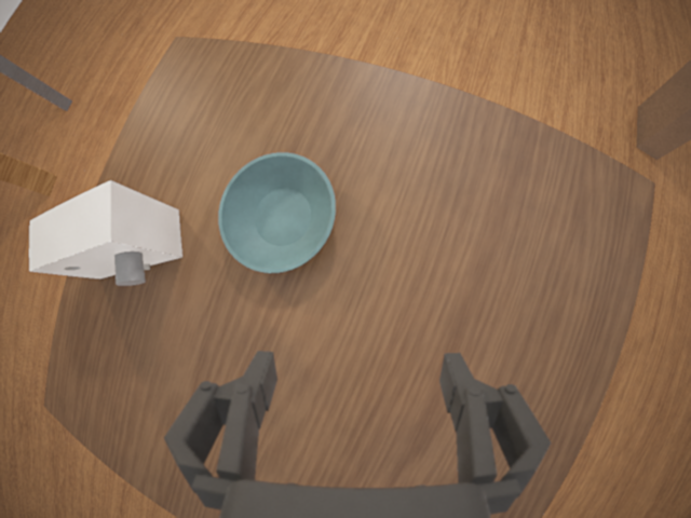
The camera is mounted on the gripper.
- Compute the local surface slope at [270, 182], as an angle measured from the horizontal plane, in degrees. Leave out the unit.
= 36
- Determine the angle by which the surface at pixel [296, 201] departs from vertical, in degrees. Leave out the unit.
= 90
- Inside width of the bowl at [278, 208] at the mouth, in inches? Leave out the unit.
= 5.8
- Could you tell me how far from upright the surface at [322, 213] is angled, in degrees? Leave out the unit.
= 48
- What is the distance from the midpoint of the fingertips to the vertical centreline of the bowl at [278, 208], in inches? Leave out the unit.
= 7.4
